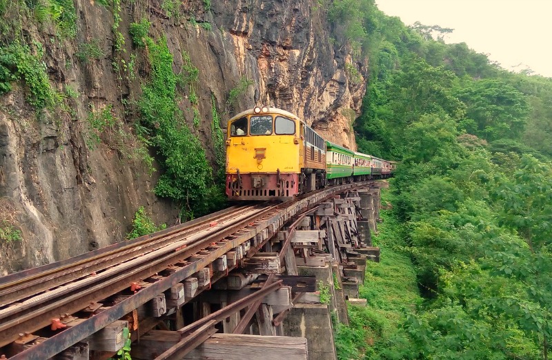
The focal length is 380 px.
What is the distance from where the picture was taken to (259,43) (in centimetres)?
1878

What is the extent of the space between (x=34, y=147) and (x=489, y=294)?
900 cm

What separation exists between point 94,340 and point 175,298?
939mm

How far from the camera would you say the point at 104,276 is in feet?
11.3

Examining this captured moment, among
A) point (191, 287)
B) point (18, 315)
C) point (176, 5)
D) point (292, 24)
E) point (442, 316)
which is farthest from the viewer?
point (292, 24)

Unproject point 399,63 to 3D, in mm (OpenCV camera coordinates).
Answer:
(17150, -16189, 53031)

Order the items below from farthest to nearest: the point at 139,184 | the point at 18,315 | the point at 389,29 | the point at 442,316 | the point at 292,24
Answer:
the point at 389,29, the point at 292,24, the point at 139,184, the point at 442,316, the point at 18,315

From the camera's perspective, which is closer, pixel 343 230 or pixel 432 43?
pixel 343 230

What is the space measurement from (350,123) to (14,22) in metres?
31.6

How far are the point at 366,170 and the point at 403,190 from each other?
4.51 meters

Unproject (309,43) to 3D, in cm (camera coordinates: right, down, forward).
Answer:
(201, -823, 2289)

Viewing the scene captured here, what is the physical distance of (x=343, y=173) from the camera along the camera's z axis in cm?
2033

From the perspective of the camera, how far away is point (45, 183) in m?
6.25

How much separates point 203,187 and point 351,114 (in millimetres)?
27089

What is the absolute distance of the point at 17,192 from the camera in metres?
5.58

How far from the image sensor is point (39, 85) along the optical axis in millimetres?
6176

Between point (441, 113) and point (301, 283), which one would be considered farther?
point (441, 113)

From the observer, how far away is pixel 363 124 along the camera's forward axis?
42188mm

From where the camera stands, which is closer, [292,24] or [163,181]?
[163,181]

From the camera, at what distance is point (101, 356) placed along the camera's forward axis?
2.73m

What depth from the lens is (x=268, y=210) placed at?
9195 millimetres

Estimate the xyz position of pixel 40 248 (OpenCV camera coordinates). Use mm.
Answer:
(-3536, 1030, 5715)

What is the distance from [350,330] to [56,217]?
7.37 meters
